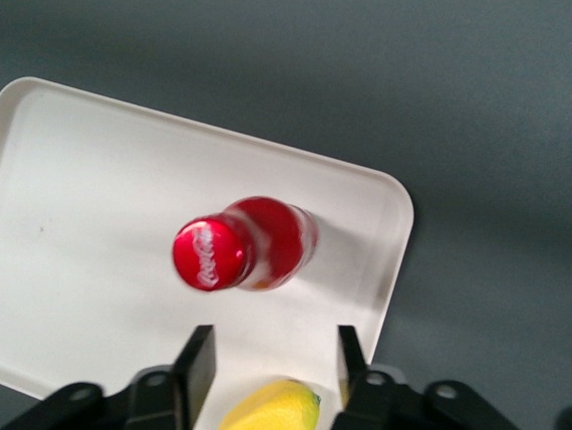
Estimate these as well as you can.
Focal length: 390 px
- which one closer to camera, the tray at 79,221 or the surface at 530,417?
= surface at 530,417
- Please determine whether the surface at 473,67 is closer to the camera than the surface at 68,241.
= yes
- The surface at 473,67 is how far from the tray at 79,221 in millimetres?
= 357
- Checking: how far is the surface at 569,74 from my camera right now in millimetres?
= 291
- If I'm looking through this camera, how far away is the surface at 208,105 in millimetres?
= 331
